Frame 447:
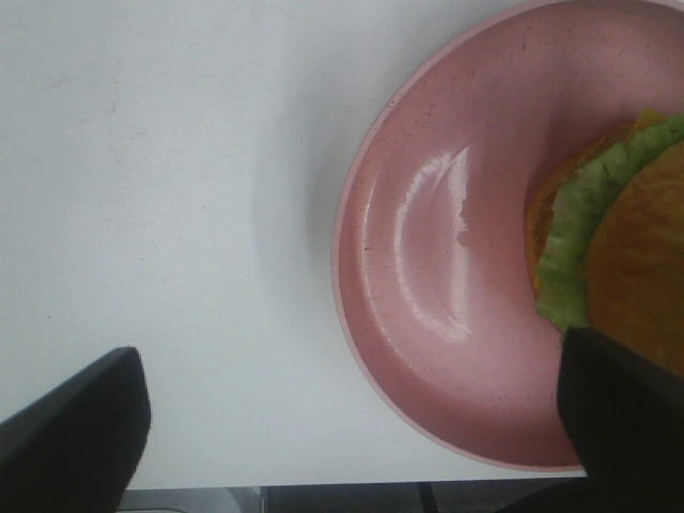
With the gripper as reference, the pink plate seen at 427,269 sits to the right.
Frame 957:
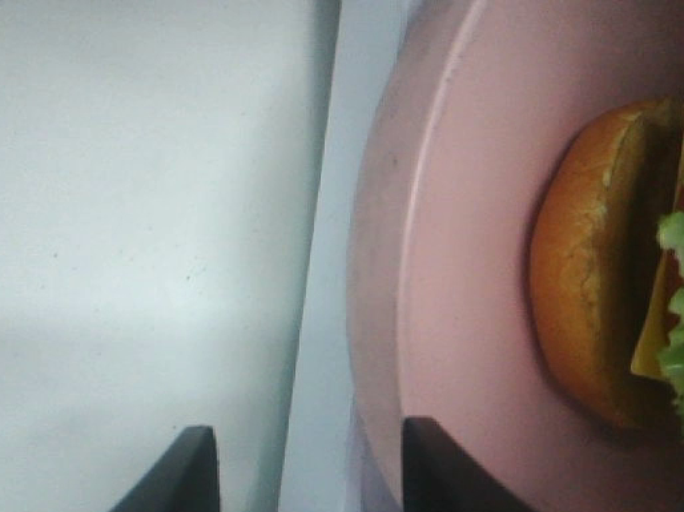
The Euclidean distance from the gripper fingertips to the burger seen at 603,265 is five inches.
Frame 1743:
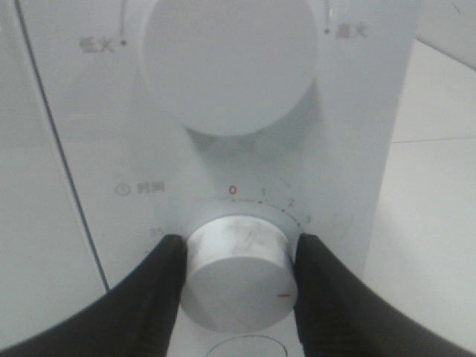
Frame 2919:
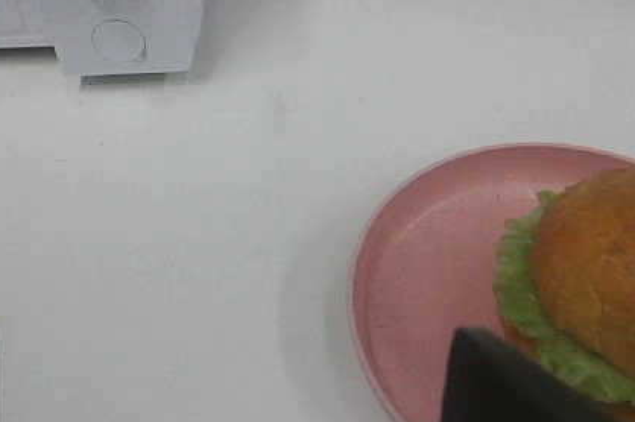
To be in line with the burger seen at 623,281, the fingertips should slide six inches right.
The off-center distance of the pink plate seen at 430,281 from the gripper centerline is four inches right.
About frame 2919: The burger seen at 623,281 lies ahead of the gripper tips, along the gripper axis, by six inches.
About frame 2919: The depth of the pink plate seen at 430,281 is sixteen inches.
